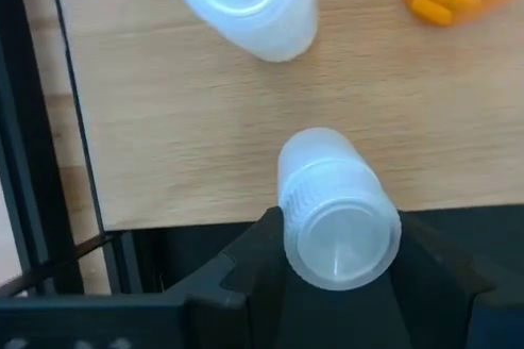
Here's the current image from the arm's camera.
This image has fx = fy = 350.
Operator: To tow the white cap located at (341, 218) closer to the centre of the photo, which side of it should the rope be tied to, left or right?
Robot: left
Operator: A horizontal scan of the image sees the white cap located at (341, 218) before the white bottle located at (254, 2). At which edge, left or right, does the scan finish?
Robot: left
Operator: Sorting the white bottle located at (254, 2) and the white cap located at (341, 218) by pixel row counted from the top, smallest first, which ends up first in the list: the white cap located at (341, 218) or the white bottle located at (254, 2)?
Robot: the white bottle
